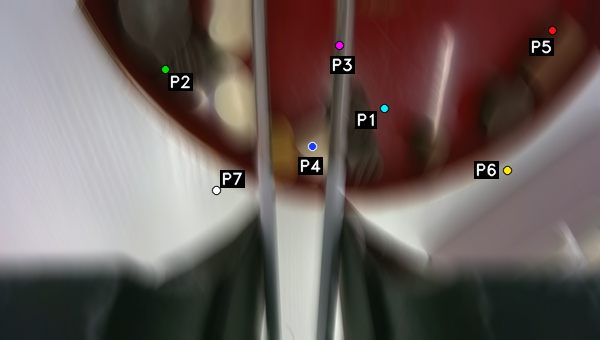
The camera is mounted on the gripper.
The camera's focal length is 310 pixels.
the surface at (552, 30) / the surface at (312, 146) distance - 6.5 inches
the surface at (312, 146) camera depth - 7.2 inches
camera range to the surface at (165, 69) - 6.1 inches
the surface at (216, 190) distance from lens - 8.3 inches
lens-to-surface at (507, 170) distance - 9.6 inches
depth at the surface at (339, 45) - 4.2 inches
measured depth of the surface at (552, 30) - 7.4 inches
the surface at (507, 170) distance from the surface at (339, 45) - 8.2 inches
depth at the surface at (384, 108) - 7.9 inches
